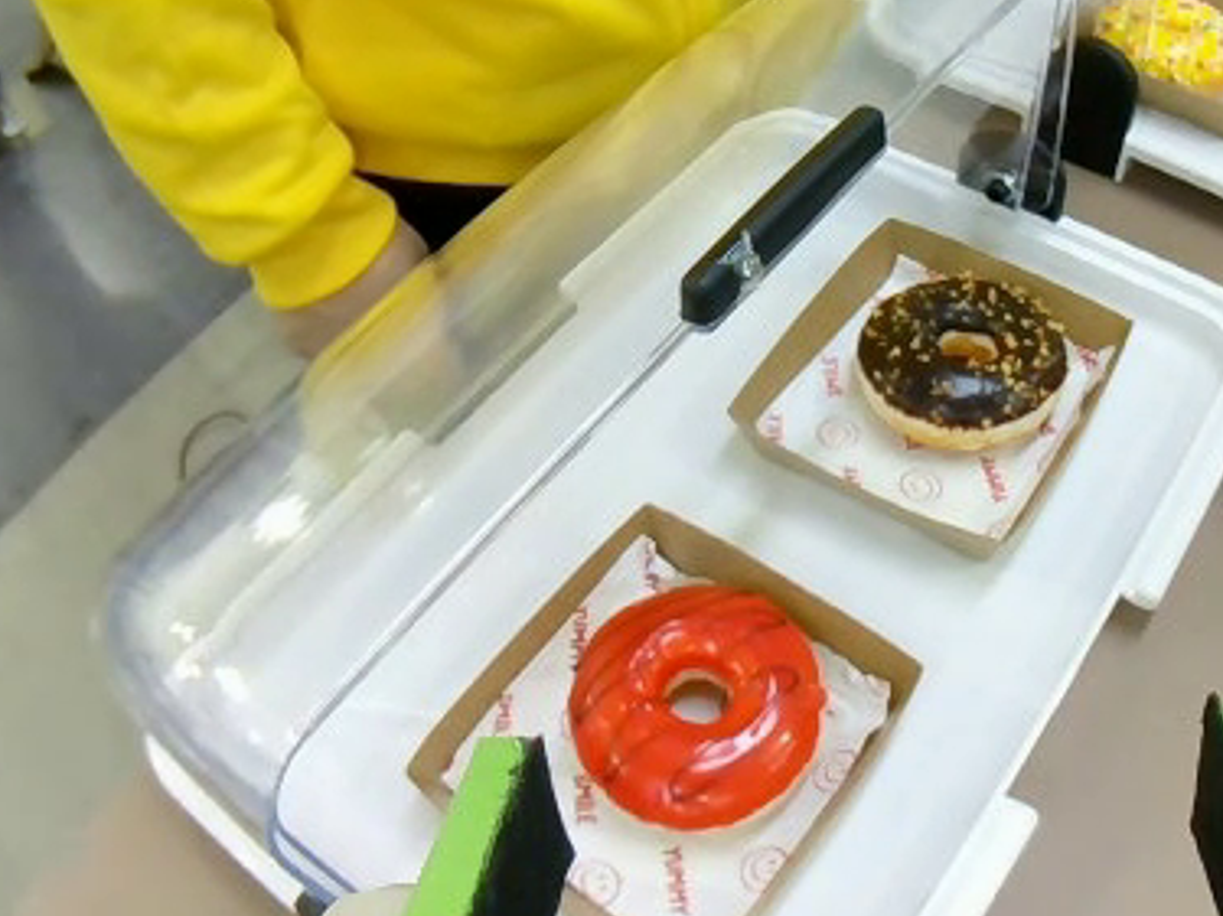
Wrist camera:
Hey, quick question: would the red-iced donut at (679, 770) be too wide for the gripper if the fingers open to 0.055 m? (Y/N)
Y.
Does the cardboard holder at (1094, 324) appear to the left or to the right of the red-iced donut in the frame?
Right.
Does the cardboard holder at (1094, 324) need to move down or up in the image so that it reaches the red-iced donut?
Down.
